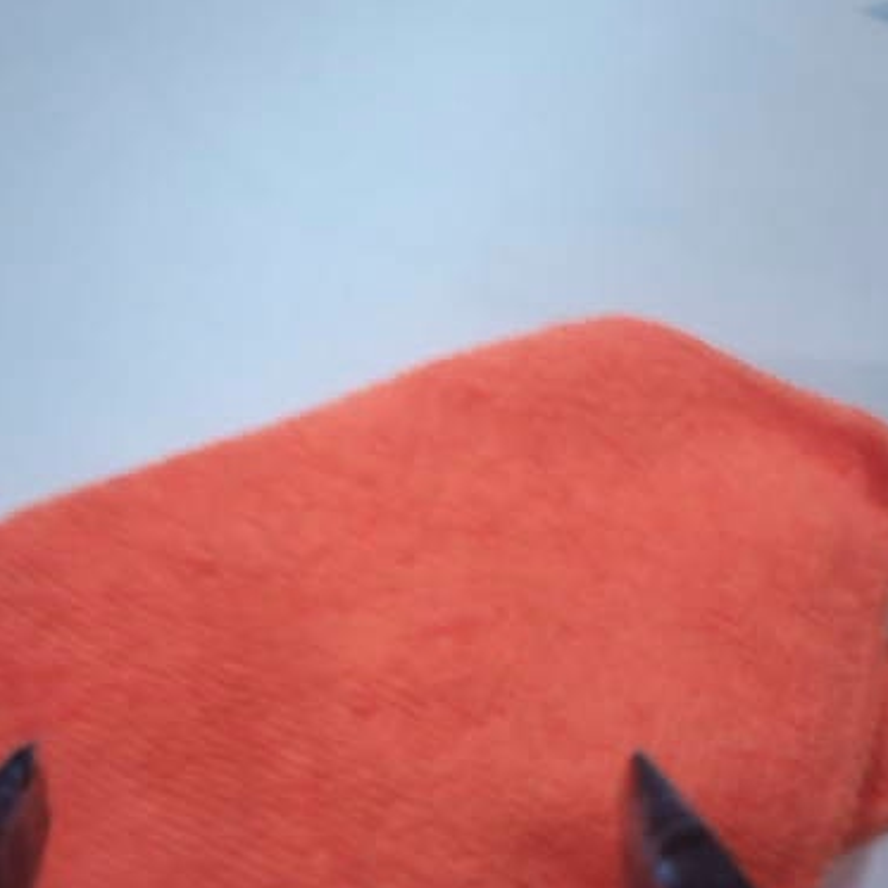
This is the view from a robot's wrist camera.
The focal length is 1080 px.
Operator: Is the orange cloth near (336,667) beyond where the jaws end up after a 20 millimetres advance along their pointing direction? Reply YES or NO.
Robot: YES
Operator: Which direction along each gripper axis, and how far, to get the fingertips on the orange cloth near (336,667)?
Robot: 5 millimetres left, 33 millimetres down and 48 millimetres forward
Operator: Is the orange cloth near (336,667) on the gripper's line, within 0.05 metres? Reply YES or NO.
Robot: YES
